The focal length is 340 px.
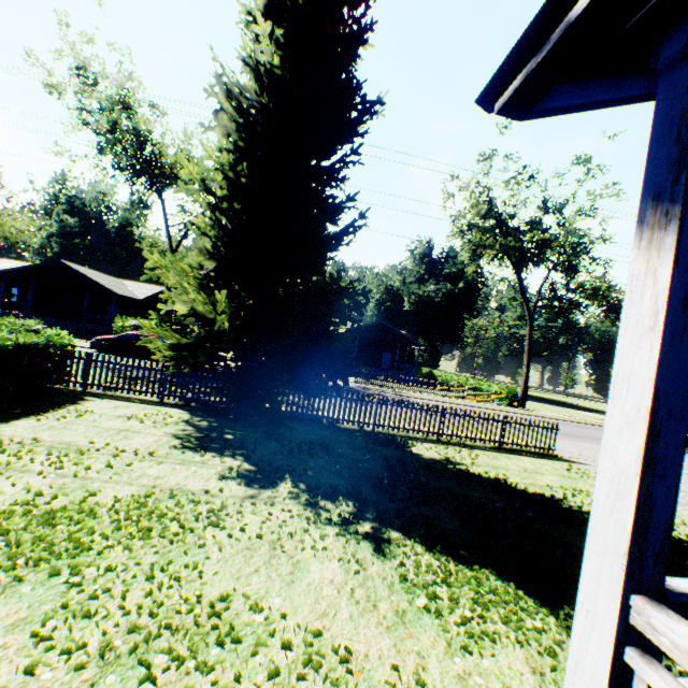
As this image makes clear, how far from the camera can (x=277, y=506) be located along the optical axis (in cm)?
585

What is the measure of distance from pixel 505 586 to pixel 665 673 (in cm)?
402

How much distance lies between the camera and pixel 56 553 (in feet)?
12.9

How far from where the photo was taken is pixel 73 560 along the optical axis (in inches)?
148

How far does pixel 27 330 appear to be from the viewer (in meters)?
10.5

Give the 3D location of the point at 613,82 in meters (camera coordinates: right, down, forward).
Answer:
(1.58, -1.53, 2.02)

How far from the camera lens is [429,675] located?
3.17m

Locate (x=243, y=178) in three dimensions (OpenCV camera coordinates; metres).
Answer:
(-2.66, -4.37, 9.10)

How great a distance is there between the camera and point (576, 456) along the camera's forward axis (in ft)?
46.4

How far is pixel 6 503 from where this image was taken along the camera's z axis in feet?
15.4

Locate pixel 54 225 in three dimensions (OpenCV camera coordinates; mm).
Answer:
(-66901, -27431, 79438)

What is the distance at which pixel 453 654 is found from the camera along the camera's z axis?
345 centimetres

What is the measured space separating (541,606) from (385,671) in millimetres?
2481

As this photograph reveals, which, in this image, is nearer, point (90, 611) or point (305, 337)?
point (90, 611)

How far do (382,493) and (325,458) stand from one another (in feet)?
6.80

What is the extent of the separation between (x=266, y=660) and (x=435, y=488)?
5645 mm

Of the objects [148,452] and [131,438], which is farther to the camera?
[131,438]

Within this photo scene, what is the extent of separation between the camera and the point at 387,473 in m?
8.39

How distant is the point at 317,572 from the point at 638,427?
4178mm

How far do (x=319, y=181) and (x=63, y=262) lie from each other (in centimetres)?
3517

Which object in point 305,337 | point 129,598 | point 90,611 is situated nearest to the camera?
point 90,611

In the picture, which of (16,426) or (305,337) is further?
(305,337)

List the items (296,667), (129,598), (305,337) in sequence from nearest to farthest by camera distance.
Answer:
1. (296,667)
2. (129,598)
3. (305,337)
